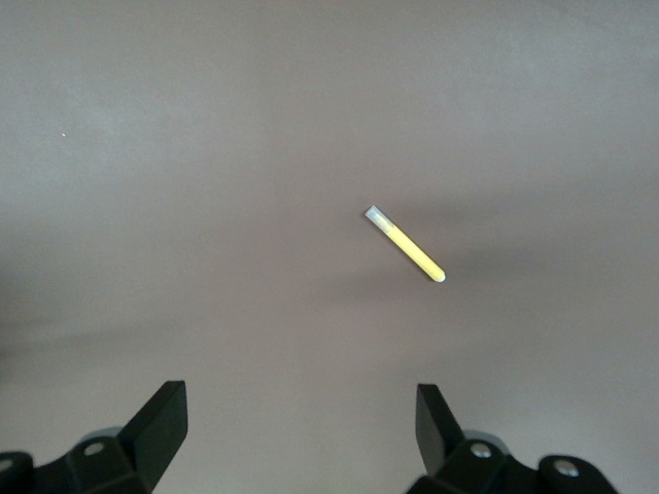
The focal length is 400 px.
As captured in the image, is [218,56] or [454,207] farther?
[454,207]

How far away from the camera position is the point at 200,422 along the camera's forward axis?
1.746ft

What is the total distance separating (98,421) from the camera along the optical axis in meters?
0.52

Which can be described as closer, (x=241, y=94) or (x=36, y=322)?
(x=241, y=94)

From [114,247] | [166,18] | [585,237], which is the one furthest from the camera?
[585,237]

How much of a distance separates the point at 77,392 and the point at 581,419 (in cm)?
71.2

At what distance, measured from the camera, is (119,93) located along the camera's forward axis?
1.411 feet

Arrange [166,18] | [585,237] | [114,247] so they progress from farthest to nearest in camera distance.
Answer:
[585,237] → [114,247] → [166,18]

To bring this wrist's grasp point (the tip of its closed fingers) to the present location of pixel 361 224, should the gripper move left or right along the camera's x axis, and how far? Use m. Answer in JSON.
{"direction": "right", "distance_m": 0.048}

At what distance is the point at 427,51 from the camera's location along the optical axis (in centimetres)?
45.3

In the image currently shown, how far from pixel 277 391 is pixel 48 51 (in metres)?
0.47

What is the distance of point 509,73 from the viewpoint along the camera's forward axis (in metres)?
0.47

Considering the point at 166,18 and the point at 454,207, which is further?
the point at 454,207

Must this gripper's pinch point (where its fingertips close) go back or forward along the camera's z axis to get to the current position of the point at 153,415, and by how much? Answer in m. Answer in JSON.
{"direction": "back", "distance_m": 0.041}

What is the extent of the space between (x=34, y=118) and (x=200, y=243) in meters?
0.22

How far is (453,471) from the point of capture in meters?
0.10

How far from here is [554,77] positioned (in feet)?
1.56

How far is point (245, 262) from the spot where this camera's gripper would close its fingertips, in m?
0.34

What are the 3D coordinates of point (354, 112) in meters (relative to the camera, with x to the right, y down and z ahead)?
(0.026, -0.157, 0.461)

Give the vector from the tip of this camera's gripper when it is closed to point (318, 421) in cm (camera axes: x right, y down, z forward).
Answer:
(-0.8, 18.0, 38.7)

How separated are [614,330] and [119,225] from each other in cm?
67.6

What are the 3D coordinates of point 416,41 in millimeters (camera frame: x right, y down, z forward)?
(96, -235, 449)

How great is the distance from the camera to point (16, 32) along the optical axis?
0.41 meters

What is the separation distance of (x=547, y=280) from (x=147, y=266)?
0.52 meters

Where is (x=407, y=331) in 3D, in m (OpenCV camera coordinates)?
(0.101, 0.111, 0.533)

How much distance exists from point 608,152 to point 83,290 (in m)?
0.67

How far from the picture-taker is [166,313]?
0.49 meters
